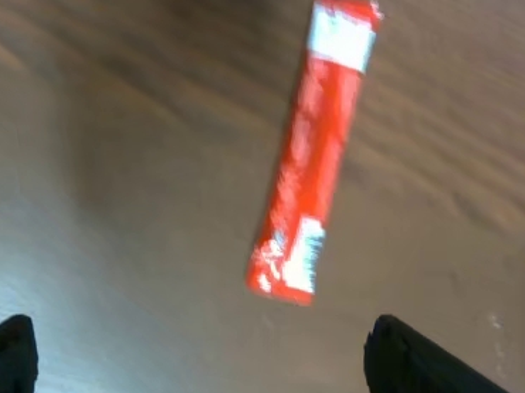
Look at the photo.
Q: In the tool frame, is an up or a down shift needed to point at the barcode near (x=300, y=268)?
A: down
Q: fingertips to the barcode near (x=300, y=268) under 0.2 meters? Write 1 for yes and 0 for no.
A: 1
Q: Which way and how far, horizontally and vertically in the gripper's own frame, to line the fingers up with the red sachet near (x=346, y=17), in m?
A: right 0.078 meters; up 0.040 meters
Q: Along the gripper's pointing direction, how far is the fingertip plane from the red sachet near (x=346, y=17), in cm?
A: 18.7 centimeters
